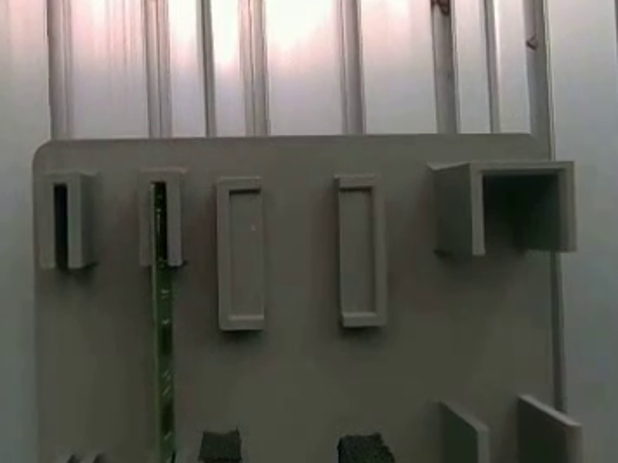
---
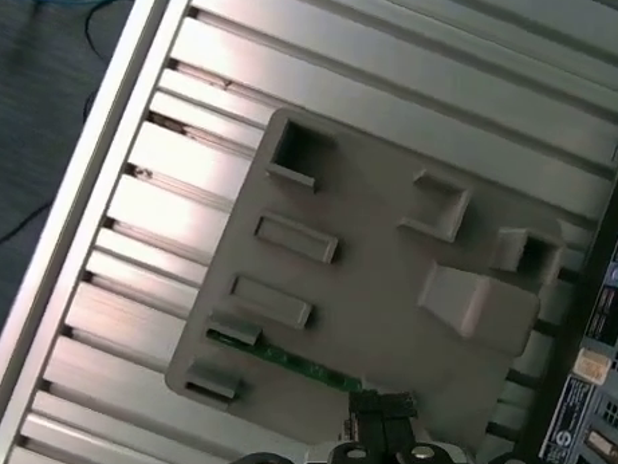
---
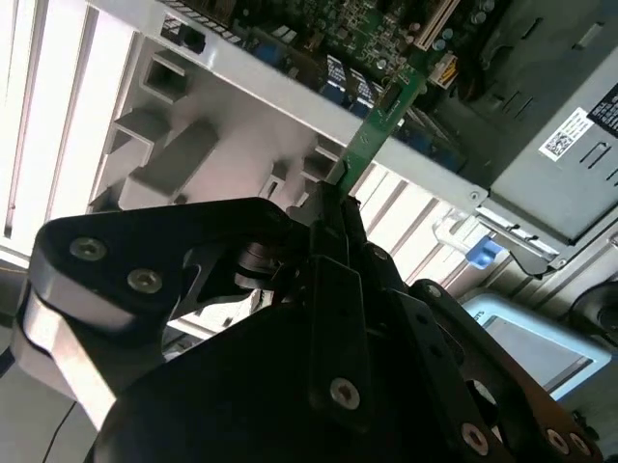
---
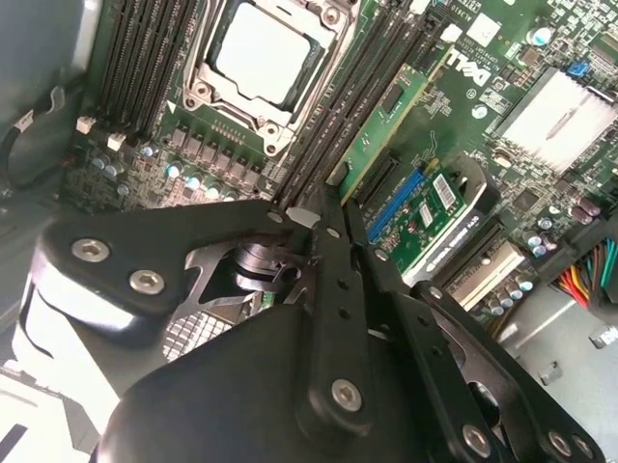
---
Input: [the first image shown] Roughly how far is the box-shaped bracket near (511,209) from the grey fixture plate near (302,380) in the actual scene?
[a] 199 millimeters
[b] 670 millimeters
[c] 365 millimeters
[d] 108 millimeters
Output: [d]
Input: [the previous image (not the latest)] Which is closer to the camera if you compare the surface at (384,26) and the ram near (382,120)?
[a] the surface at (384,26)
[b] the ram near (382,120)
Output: [b]
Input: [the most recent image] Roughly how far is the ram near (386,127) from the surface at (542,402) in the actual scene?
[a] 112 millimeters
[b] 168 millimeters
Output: [a]
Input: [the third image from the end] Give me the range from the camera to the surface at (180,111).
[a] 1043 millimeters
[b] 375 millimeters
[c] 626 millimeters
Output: [b]
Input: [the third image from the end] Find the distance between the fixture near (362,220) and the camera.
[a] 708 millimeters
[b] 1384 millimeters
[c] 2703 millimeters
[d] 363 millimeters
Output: [d]
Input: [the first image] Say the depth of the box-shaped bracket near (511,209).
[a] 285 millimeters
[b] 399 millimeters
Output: [a]
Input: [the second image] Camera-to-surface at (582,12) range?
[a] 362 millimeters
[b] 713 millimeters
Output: [a]
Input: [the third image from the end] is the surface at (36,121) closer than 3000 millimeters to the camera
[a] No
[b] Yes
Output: [b]
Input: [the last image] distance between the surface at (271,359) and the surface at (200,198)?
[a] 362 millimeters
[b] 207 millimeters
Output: [b]
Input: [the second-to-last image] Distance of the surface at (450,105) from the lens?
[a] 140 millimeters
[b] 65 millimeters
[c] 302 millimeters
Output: [c]
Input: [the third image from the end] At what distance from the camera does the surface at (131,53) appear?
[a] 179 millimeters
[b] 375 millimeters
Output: [b]
